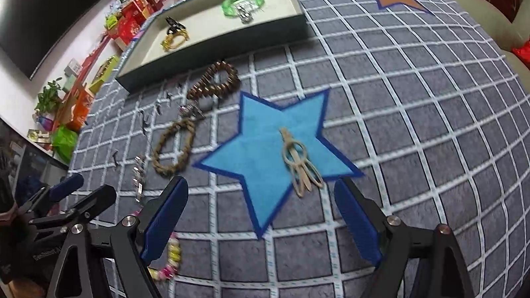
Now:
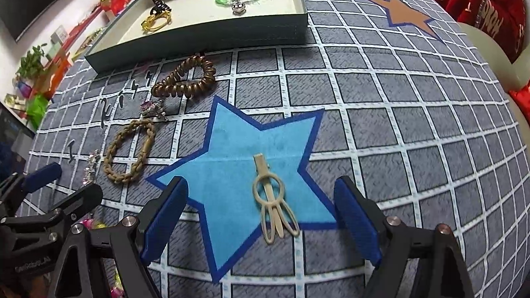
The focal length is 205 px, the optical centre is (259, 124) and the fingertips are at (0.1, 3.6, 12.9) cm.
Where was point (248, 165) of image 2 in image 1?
[276, 139]
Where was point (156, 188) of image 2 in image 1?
[202, 171]
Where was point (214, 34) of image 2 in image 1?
[229, 42]
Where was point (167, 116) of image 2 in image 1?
[203, 113]
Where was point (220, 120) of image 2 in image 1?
[248, 109]
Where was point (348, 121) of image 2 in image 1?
[351, 93]
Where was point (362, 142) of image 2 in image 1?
[365, 107]
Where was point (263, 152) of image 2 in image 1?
[286, 126]
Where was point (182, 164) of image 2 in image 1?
[222, 148]
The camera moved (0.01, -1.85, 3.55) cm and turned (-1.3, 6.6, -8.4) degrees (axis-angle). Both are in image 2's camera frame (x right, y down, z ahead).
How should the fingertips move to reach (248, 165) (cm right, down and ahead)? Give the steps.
Same point in image 1: (276, 139)
Lens distortion: small
Corrected for the turn = (276, 139) rotated by (1.3, -6.6, 8.4) degrees = (250, 135)
Disparity in y = 135 − 165 = -30 px
Pixels from centre = 135 − 124 = 11 px
Depth = (focal length × move down − pixels from centre × move ahead) / disparity = (205 × (-1.85) − 11 × 3.55) / (-30) = (-379.25 − 39.05) / (-30) = -418.3 / (-30) = 13.9 cm
Right of the camera = (x − centre x) × depth / focal length = (248 − 259) × 13.9 / 205 = -0.7 cm
Down from the camera = (y − centre y) × depth / focal length = (165 − 124) × 13.9 / 205 = 2.8 cm
Offset = (right, down, depth) − fingertips = (-0.7, 2.8, 13.9) − (0.1, 3.6, 12.9) = (-0.8, -0.8, 1.0) cm
If I closed now, would that point be between the fingertips? maybe
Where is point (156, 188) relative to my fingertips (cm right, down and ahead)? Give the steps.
Same point in image 1: (202, 171)
Lens distortion: too large to triangulate
Depth ≈ 12.9 cm
Right of the camera ≈ -7.5 cm
Down from the camera ≈ 4.6 cm
Offset = (right, down, depth) − fingertips = (-7.5, 4.6, 12.9) − (0.1, 3.6, 12.9) = (-7.6, 1.0, 0.0) cm
If I closed now, would that point be between the fingertips? no
